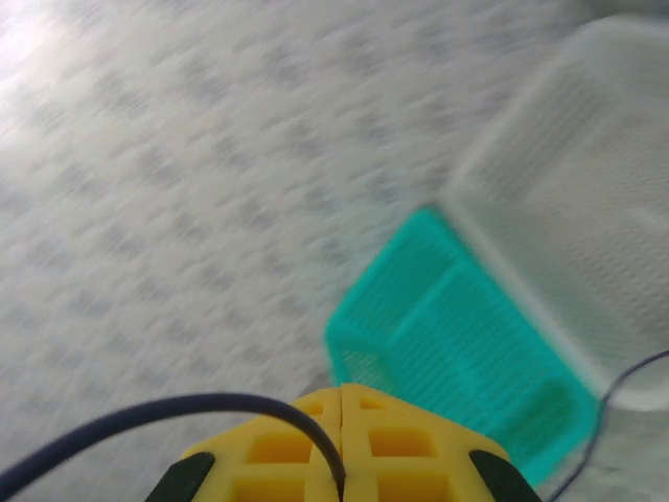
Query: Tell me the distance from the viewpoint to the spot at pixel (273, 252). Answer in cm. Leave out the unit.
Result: 57.7
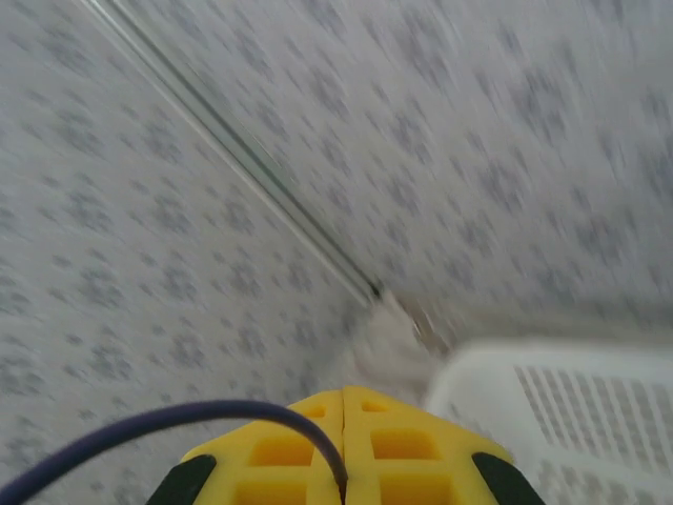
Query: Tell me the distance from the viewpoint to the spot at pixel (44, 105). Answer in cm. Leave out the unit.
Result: 42.5
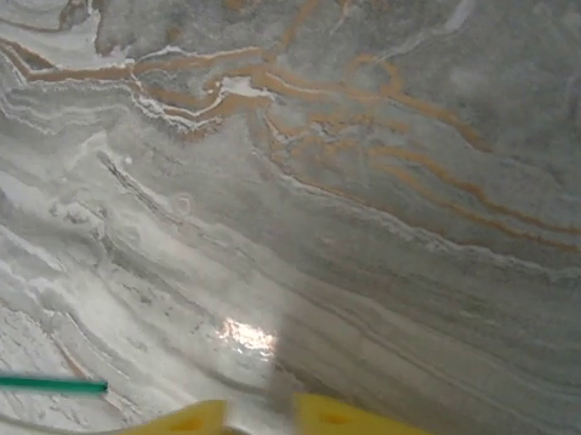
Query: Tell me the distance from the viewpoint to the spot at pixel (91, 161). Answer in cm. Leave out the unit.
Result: 10.8
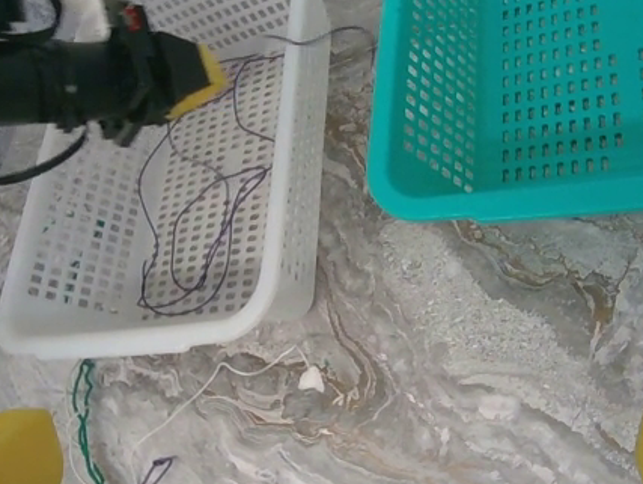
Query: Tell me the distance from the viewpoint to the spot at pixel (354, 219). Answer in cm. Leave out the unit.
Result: 45.0
